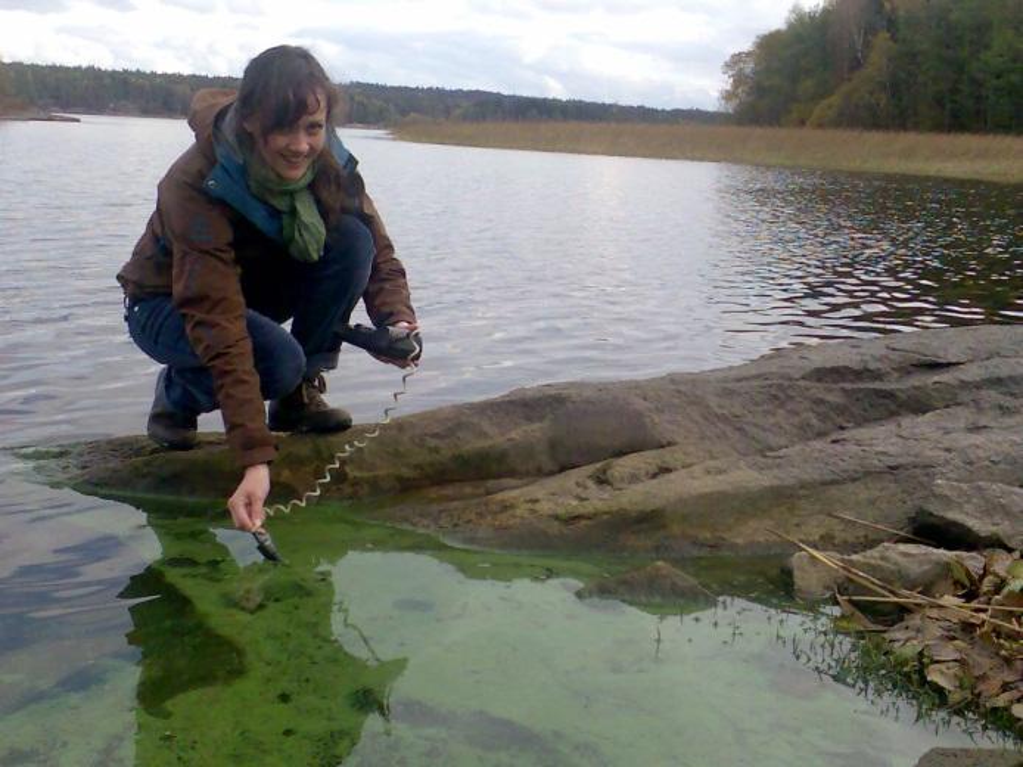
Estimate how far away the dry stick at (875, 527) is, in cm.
383.8
